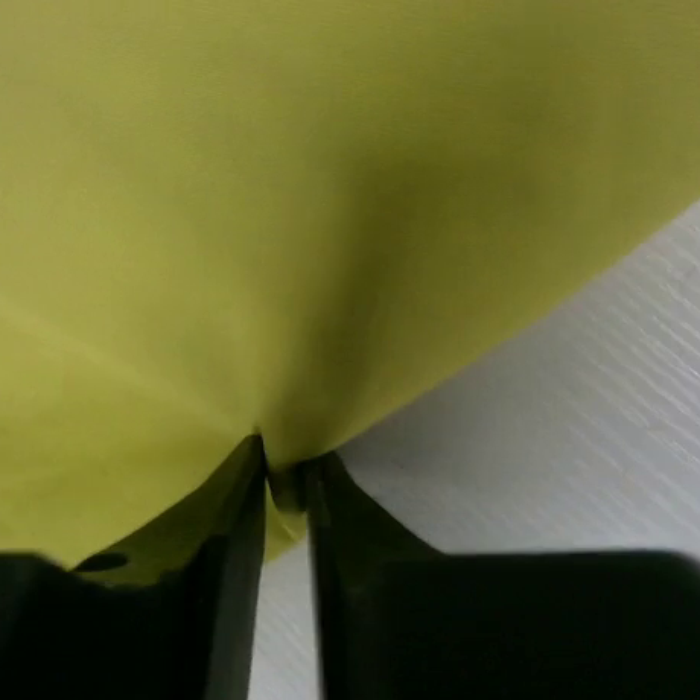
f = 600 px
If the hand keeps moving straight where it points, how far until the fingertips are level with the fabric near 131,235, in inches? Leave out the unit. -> 1.7
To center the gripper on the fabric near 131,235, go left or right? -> left
